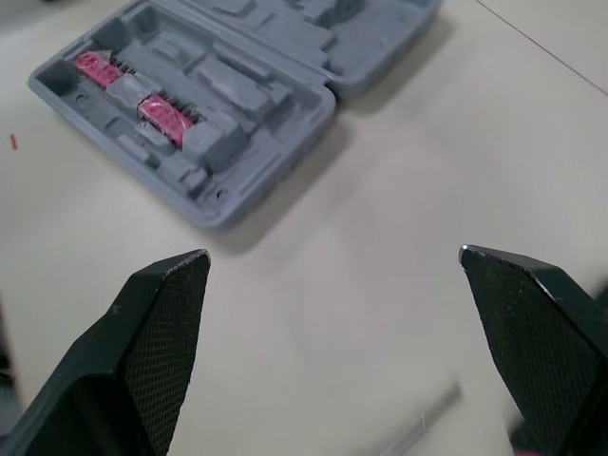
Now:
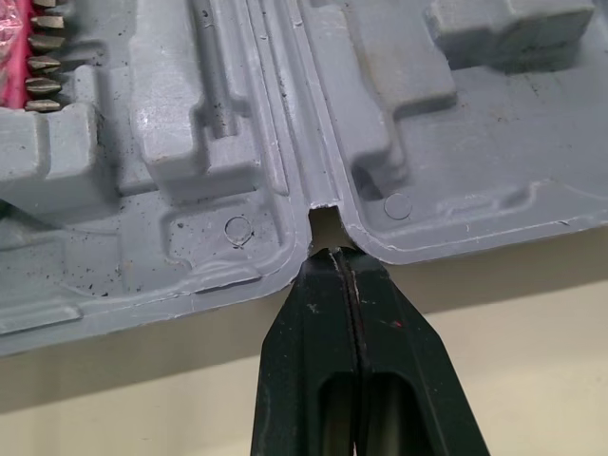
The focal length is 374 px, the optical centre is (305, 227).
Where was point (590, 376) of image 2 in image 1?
[404, 246]
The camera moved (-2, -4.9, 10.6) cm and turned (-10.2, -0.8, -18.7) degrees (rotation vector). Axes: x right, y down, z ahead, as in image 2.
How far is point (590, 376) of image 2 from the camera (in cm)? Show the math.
Match in image 1: (404, 246)
Lens distortion: small
With the camera's turn undone = (404, 246) rotated by (10.2, 0.8, 18.7) degrees = (409, 212)
Shift in x = 409 - 590 = -181 px
Pixels from centre = 409 - 305 = 104 px
Depth = (focal length * move right - pixels from centre * move ahead) / shift = (374 * (-2) - 104 * 10.6) / (-181) = (-748 - 1102.4) / (-181) = -1850.4 / (-181) = 10.2 cm
